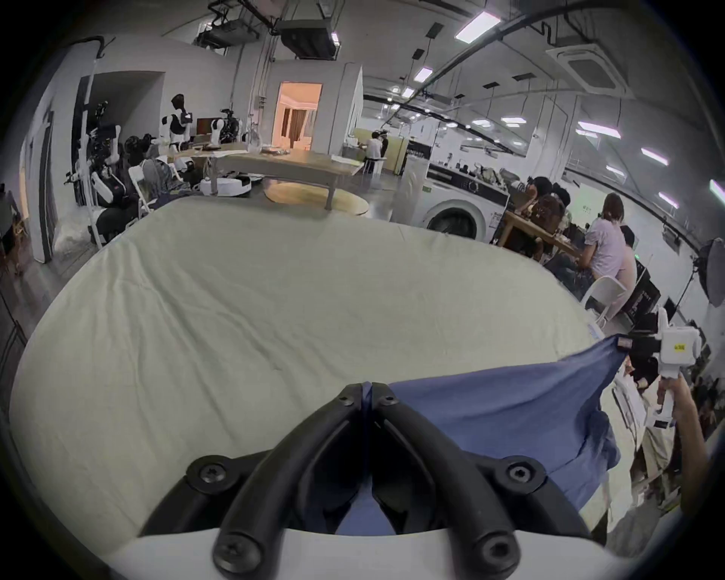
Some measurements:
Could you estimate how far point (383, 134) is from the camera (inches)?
202.1 in.
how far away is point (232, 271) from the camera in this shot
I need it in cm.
38.4 cm.
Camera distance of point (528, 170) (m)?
4.361 m.
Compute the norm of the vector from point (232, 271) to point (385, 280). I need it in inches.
13.0 in.
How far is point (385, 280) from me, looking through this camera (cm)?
47.9 cm.
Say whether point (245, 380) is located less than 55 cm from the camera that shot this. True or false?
True.
